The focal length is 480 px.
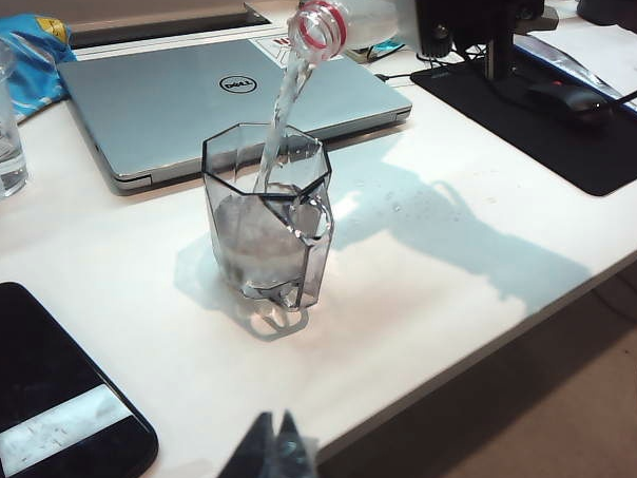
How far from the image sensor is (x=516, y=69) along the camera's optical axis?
2.203 ft

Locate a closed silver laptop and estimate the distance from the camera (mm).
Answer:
(203, 96), 499 mm

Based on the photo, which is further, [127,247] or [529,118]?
[529,118]

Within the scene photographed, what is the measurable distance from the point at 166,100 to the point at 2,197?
174 mm

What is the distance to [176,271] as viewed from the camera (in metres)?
0.353

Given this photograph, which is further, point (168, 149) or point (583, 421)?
point (583, 421)

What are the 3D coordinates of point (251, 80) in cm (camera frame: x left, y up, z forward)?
(7.4, 17.5, 53.2)

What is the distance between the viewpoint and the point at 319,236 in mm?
269

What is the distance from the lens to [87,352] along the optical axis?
0.979ft

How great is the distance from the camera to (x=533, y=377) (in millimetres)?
1161

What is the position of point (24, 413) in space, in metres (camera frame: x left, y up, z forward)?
(0.156, -0.093, 0.257)

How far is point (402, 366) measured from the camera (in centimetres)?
31.2

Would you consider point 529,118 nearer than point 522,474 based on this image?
Yes

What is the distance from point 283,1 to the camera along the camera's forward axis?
0.786 meters

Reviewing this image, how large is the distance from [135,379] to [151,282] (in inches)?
3.01

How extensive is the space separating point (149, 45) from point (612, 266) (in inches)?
22.37

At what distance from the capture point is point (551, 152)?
1.704ft

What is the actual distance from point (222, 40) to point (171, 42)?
65 millimetres
